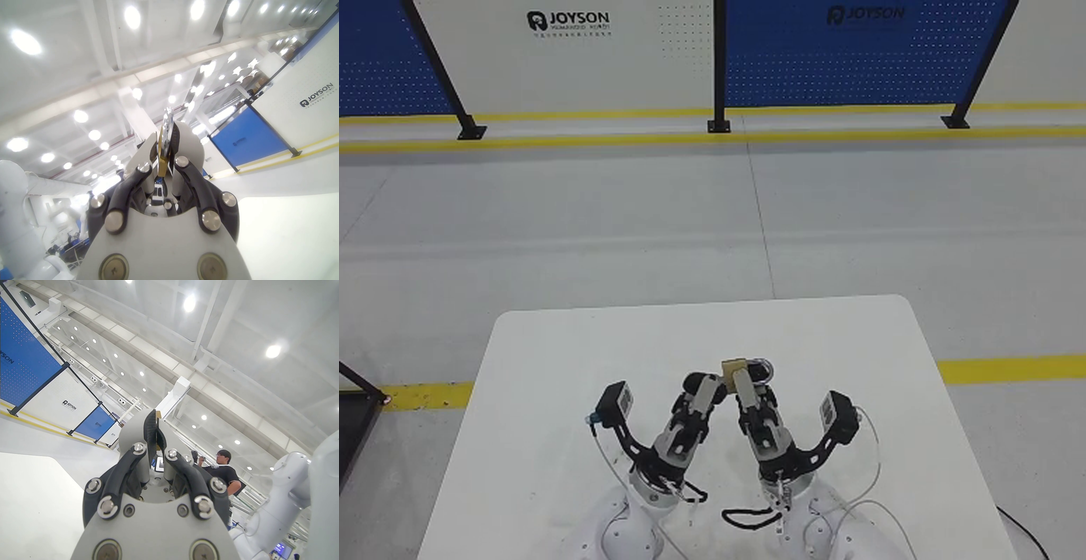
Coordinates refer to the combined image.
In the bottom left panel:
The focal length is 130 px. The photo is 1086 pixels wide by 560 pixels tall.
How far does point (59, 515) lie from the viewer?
1.096 ft

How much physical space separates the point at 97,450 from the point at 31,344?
3.035 meters

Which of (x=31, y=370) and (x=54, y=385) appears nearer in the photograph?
(x=31, y=370)

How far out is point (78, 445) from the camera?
2.933 meters

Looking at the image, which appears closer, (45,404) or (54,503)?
(54,503)

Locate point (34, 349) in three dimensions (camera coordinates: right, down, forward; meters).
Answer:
(-1.673, -0.962, 1.537)

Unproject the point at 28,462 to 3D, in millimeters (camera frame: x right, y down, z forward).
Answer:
(-465, 146, 412)

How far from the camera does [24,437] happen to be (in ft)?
5.110

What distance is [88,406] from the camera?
10.134 feet

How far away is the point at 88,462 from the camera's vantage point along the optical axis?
2.594m

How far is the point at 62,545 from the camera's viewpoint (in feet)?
0.877

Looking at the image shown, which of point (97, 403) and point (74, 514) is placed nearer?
point (74, 514)

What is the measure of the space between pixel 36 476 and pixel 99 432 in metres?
4.118

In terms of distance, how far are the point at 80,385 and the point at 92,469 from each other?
1699mm

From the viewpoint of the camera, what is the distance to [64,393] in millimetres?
2338

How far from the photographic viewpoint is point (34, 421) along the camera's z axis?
2104 millimetres

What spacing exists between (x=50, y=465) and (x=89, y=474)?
79.75 inches
